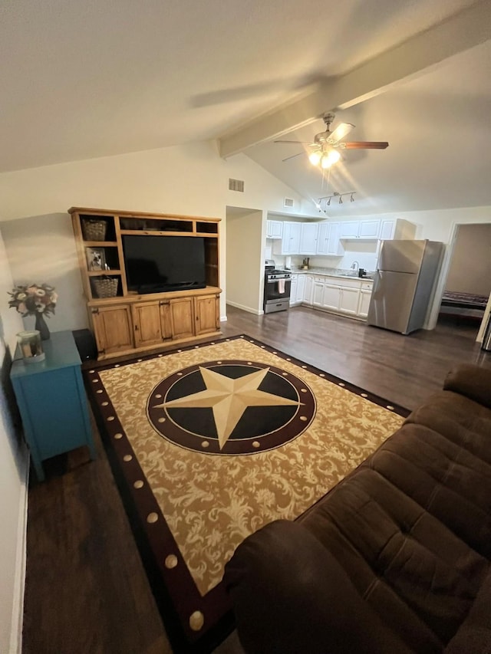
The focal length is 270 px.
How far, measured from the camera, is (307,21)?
5.25 ft

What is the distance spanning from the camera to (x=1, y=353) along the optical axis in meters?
1.79

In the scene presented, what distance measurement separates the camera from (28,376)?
64.4 inches

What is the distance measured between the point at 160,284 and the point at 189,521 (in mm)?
3068

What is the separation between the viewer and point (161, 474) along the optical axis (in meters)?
1.84

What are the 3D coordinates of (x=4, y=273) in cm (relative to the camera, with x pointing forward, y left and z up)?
(258, 232, 52)

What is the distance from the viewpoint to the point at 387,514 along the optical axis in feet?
3.69

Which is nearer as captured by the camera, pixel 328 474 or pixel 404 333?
pixel 328 474

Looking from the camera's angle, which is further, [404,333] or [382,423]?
[404,333]

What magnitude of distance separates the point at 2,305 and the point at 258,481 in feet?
7.76

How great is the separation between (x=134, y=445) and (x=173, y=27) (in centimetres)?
254

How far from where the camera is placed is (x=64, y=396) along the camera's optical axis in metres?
1.78

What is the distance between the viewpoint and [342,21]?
5.60ft

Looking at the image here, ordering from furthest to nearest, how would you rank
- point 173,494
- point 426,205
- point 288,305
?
point 288,305 → point 426,205 → point 173,494

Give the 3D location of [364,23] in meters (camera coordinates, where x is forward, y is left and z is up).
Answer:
(1.81, -0.80, 2.06)

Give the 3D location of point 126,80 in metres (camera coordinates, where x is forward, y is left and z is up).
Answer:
(1.60, 0.72, 1.48)

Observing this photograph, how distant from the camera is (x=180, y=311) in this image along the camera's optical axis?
4.04 m

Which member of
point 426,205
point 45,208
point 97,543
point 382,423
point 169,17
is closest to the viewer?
point 169,17

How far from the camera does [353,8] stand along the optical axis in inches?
62.8

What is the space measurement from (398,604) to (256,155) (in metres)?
5.66

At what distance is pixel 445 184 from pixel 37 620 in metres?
5.98

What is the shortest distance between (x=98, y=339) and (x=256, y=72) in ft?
10.5
